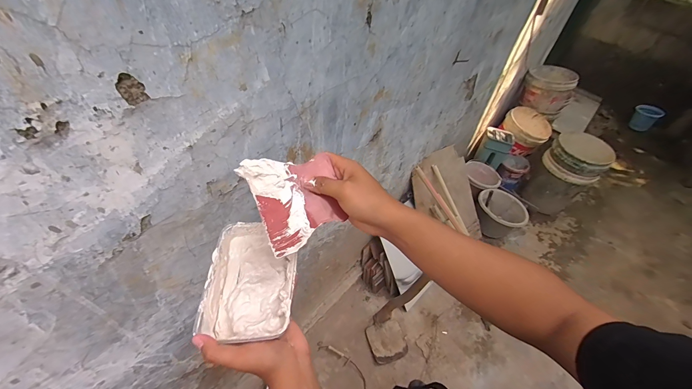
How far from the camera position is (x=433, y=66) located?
942 mm

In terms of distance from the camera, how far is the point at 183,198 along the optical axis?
0.482m

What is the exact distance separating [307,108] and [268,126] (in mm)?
94

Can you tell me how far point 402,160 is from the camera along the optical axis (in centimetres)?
121.1

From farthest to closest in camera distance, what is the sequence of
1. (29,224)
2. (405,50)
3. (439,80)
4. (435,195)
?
(435,195) → (439,80) → (405,50) → (29,224)

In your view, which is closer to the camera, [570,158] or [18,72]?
[18,72]

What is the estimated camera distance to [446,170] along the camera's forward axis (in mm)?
1611

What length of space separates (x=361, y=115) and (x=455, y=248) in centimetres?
50.0

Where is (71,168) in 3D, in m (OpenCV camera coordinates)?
(-0.314, -0.030, 0.341)

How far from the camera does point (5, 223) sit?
0.322m

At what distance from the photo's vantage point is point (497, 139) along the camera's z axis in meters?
2.112

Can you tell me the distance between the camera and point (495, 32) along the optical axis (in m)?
1.245

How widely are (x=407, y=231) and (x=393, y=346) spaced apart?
1274 millimetres

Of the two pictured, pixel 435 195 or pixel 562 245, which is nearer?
pixel 435 195

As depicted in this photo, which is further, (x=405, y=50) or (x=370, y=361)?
(x=370, y=361)

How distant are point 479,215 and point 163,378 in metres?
1.693

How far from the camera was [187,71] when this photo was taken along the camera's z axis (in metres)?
0.379

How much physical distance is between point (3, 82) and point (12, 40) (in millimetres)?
38

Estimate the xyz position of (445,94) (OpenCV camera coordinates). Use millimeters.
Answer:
(393, -397, 1179)

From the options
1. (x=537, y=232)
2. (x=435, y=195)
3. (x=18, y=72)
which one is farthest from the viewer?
(x=537, y=232)

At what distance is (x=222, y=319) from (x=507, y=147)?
227.8 cm

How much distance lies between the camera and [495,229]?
72.84 inches

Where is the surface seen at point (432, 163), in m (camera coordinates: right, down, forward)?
(0.429, -0.151, 1.476)
